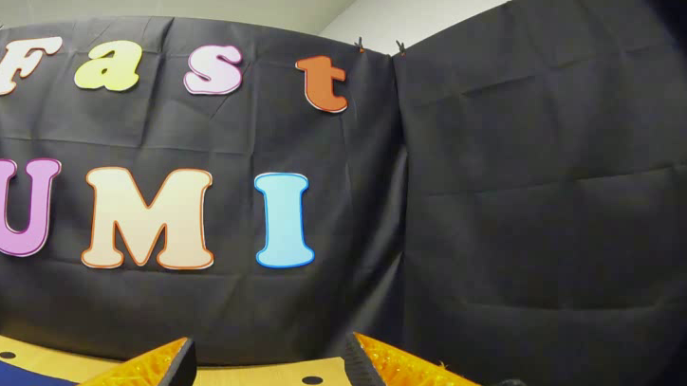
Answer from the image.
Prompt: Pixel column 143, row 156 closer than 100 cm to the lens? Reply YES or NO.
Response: YES.

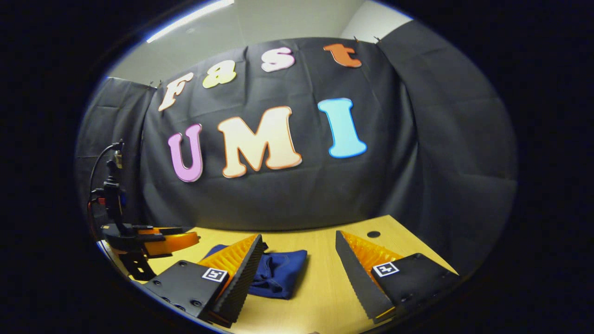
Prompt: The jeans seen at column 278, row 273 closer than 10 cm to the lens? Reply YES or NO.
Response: NO.

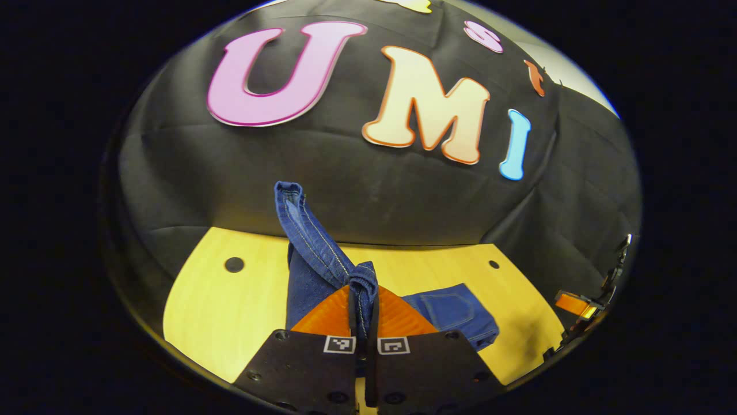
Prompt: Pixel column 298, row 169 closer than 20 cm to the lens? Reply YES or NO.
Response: NO.

